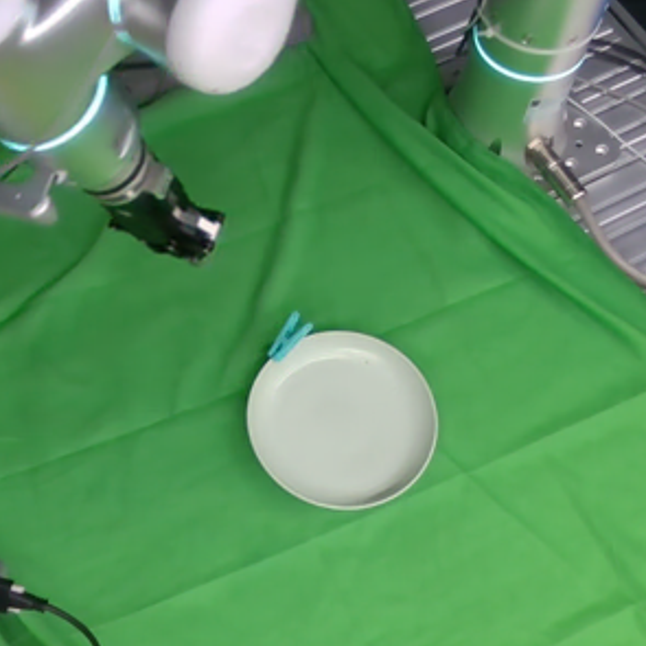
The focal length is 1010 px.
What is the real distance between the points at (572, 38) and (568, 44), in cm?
0.9
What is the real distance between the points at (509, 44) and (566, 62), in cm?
6.8
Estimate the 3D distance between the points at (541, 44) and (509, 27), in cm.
3.8
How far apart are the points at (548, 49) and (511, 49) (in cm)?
3.8
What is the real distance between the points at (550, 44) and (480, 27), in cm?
8.3
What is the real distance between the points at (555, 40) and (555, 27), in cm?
1.9
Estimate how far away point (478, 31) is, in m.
1.089
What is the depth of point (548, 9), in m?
0.994
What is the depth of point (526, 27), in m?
1.022
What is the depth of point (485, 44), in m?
1.083
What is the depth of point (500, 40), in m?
1.057
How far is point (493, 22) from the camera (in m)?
1.051
